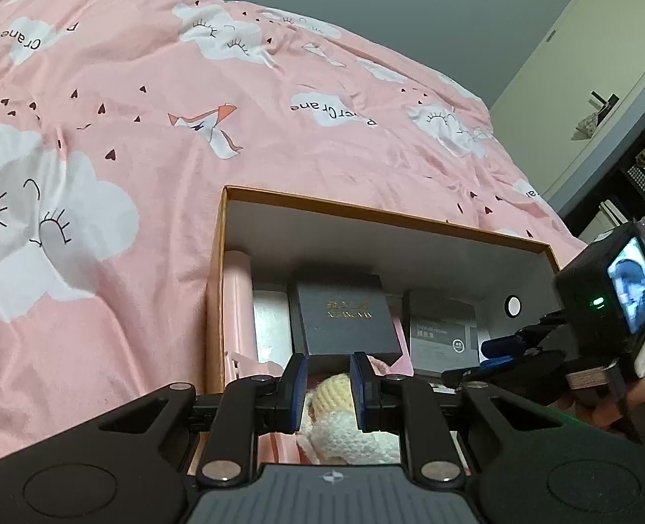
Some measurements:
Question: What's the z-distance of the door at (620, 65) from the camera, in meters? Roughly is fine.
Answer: 1.42 meters, roughly.

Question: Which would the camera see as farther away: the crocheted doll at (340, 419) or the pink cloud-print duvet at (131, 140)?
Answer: The pink cloud-print duvet is the farther one.

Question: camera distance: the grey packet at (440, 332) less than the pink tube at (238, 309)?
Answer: No.

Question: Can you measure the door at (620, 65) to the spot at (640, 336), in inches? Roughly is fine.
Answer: roughly 92 inches

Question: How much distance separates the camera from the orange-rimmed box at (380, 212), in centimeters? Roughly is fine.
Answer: Estimated at 25 centimeters.

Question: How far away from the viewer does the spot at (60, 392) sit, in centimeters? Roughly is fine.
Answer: I'd estimate 19 centimeters.

